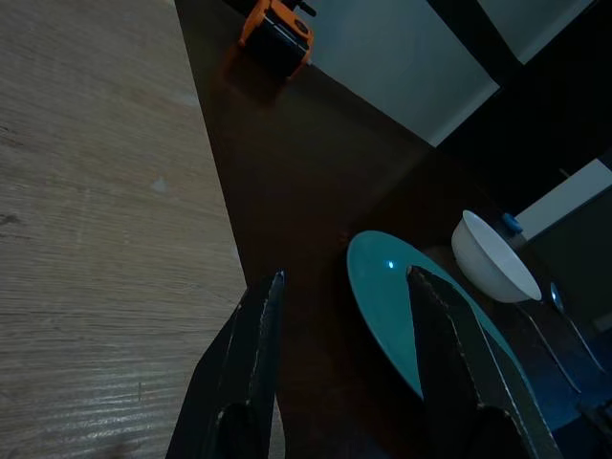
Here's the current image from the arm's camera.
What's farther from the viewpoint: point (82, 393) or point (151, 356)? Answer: point (151, 356)
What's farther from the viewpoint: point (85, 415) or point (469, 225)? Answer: point (469, 225)
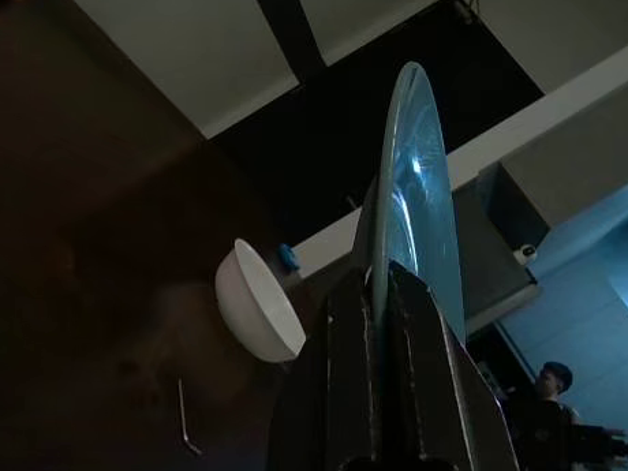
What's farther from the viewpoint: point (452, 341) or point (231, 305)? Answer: point (231, 305)
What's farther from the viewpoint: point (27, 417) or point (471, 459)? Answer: point (27, 417)
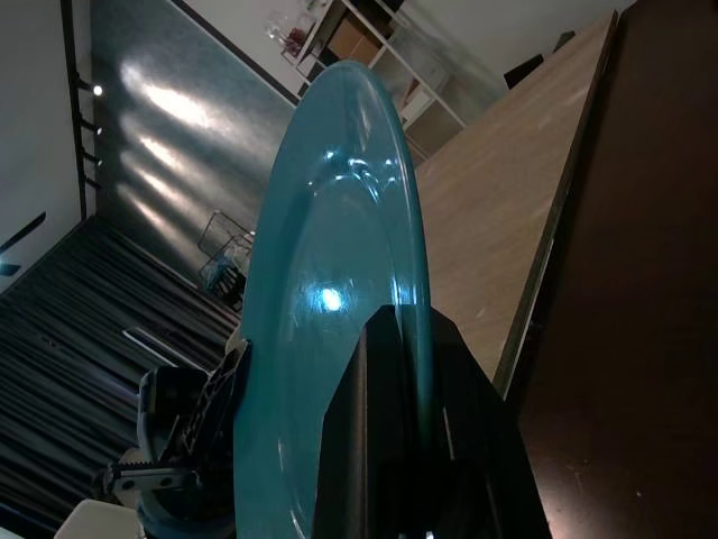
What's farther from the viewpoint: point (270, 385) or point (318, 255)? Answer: point (270, 385)
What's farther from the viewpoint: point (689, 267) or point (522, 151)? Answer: point (522, 151)
